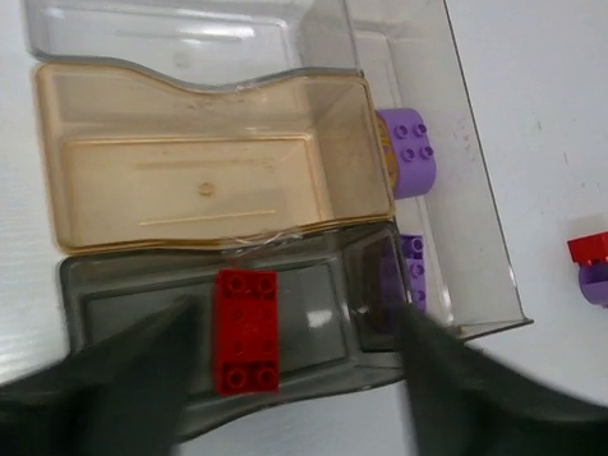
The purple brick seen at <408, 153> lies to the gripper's right.
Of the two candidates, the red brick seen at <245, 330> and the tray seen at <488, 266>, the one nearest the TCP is the red brick.
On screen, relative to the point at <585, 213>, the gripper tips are lower.
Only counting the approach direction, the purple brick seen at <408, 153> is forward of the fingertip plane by 0.181 metres.
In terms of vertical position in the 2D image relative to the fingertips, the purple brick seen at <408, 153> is further up.
